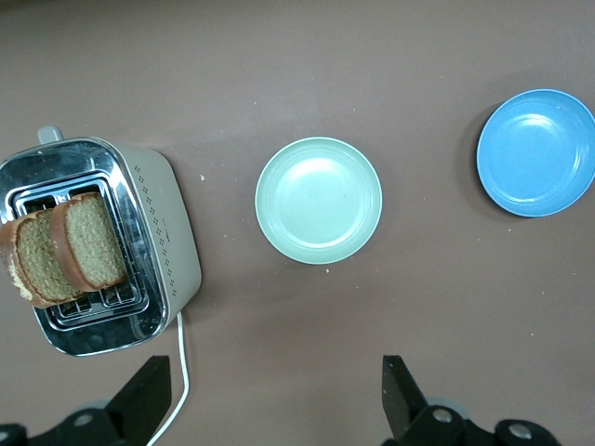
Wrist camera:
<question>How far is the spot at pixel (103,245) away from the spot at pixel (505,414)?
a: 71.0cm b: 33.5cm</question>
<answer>a</answer>
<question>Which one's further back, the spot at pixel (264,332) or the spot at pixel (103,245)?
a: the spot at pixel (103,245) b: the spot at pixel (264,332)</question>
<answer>b</answer>
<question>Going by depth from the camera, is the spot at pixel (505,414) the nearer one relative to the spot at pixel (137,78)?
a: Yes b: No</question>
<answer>b</answer>
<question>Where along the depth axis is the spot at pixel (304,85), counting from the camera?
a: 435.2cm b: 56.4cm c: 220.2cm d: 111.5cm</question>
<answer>b</answer>
